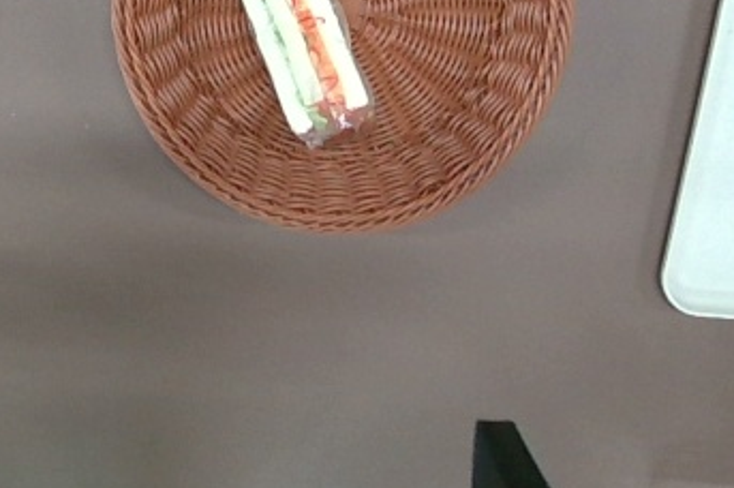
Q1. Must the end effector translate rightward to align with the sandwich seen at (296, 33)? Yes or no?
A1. Yes.

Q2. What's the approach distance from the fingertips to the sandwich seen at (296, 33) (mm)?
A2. 345 millimeters.

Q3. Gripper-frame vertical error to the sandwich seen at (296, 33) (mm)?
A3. 76 millimeters up.

